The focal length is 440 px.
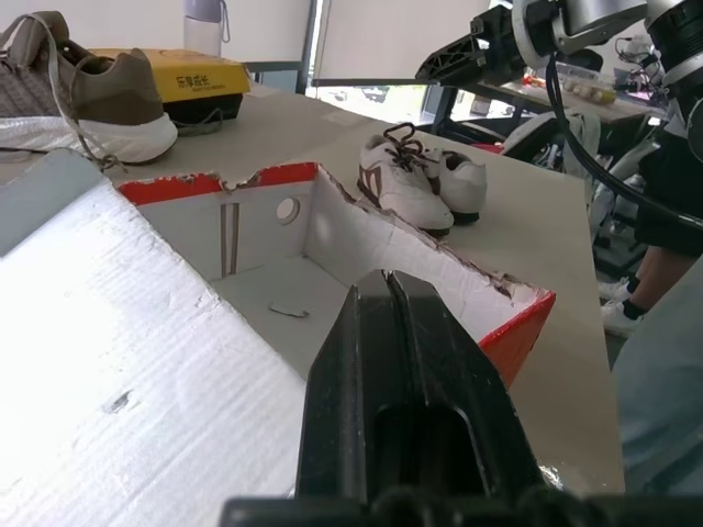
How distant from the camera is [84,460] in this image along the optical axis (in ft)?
0.348

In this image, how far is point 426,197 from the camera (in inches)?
16.77

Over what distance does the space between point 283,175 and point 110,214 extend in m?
0.138

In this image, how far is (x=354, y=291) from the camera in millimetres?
83

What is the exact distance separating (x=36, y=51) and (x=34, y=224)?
1.097 feet

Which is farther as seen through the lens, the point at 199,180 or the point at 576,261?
the point at 576,261

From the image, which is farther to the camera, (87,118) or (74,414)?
(87,118)

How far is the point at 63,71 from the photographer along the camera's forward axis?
39.4cm

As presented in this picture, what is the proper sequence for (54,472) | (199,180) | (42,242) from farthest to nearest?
(199,180) > (42,242) > (54,472)

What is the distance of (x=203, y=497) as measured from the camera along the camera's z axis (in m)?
0.096

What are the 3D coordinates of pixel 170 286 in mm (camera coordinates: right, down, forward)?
(-58, 7, 138)

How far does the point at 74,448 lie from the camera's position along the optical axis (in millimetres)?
109

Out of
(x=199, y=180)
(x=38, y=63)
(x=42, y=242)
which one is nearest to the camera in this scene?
(x=42, y=242)

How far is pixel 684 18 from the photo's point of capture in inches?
12.83

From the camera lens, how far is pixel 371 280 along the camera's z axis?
8.7 centimetres

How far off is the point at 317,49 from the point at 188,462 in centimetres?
118.5

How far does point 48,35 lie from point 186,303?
0.404 metres

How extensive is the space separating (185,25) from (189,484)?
2.509 feet

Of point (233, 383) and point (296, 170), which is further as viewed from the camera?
point (296, 170)

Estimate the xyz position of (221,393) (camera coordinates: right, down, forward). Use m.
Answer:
(-0.034, 0.034, 0.114)

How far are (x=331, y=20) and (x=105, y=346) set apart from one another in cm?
118.9

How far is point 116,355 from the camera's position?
0.126m

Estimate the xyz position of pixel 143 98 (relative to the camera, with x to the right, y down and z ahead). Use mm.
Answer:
(-208, -165, 430)
